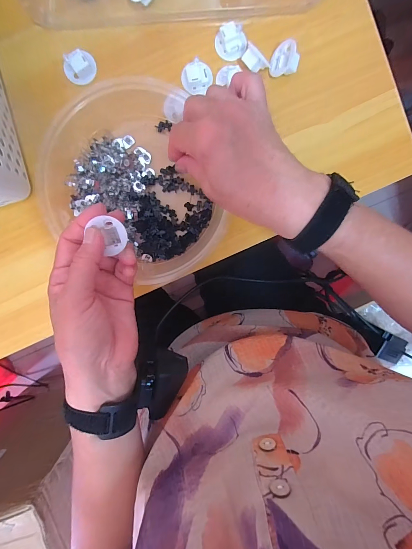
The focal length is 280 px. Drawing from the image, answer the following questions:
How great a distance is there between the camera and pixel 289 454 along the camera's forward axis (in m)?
0.205

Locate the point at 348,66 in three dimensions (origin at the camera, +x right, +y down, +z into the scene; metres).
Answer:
(0.154, -0.225, 0.298)

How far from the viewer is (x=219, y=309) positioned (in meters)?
0.472

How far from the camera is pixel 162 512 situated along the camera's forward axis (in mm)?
201

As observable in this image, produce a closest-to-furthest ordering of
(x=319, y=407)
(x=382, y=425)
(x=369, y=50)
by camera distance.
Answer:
(x=382, y=425)
(x=319, y=407)
(x=369, y=50)

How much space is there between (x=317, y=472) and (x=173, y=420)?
0.431 feet

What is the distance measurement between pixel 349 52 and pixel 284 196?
22.9 cm

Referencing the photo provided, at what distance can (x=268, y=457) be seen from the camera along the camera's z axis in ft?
0.666

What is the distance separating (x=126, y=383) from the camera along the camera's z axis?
231 millimetres

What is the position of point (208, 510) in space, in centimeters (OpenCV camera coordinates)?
(0.2, 15.9, 18.6)

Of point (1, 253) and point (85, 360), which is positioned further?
point (1, 253)

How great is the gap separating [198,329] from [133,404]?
0.526 ft

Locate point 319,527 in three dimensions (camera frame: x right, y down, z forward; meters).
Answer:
(0.064, 0.143, 0.156)

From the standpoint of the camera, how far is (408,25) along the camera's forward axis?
762 millimetres

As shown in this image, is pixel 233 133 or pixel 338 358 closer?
pixel 233 133

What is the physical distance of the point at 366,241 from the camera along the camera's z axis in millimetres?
202

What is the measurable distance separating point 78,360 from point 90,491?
0.125 meters

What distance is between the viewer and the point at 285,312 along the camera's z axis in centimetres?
36.5

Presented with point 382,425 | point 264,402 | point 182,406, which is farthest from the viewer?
point 182,406

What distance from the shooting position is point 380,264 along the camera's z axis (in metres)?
0.207

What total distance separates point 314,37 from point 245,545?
0.448 meters

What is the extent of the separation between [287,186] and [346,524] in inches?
8.31
